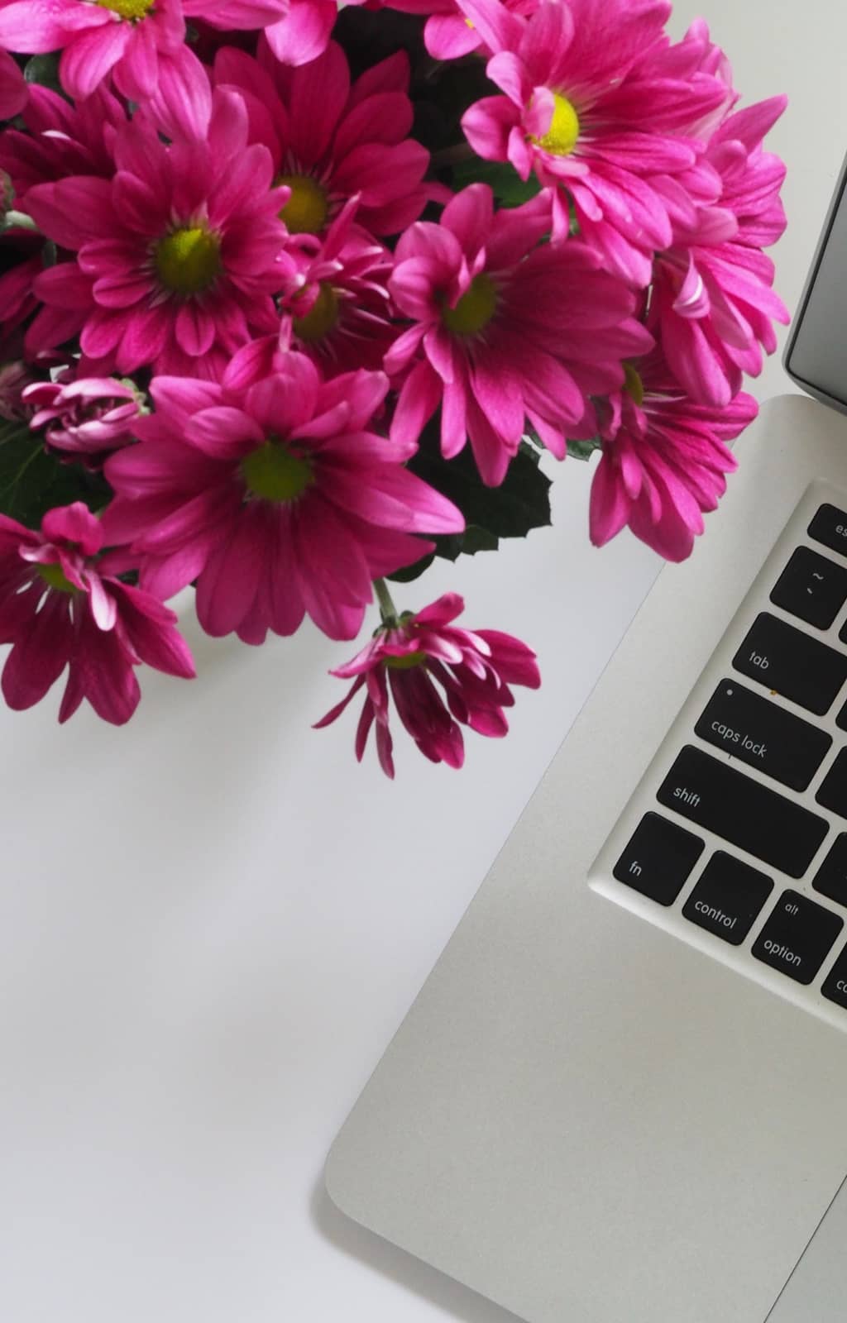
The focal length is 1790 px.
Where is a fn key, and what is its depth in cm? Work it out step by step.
Pixel: (658, 859)
Opposite edges: (641, 892), (677, 826)
Span in pixels = sqrt((677 - 641)^2 + (892 - 826)^2) = 75 px
True span ≈ 1.8 cm
Depth = focal length * true span / span in pixels = 1790 * 1.8 / 75 = 43.0 cm
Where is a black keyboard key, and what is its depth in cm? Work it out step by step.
Pixel: (743, 811)
Opposite edges: (670, 771), (815, 852)
Span in pixels = sqrt((815 - 670)^2 + (852 - 771)^2) = 166 px
True span ≈ 4.0 cm
Depth = focal length * true span / span in pixels = 1790 * 4.0 / 166 = 43.1 cm
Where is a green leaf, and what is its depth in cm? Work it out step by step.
Pixel: (487, 500)
Opposite edges: (412, 460), (549, 518)
Span in pixels = sqrt((549 - 412)^2 + (518 - 460)^2) = 149 px
True span ≈ 2.7 cm
Depth = focal length * true span / span in pixels = 1790 * 2.7 / 149 = 32.4 cm
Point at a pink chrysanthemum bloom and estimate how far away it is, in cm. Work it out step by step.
Pixel: (270, 500)
Opposite edges: (109, 480), (463, 524)
Span in pixels = sqrt((463 - 109)^2 + (524 - 480)^2) = 357 px
True span ≈ 5.6 cm
Depth = focal length * true span / span in pixels = 1790 * 5.6 / 357 = 28.1 cm
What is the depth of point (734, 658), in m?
0.436
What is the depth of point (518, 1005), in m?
0.426
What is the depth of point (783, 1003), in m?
0.431
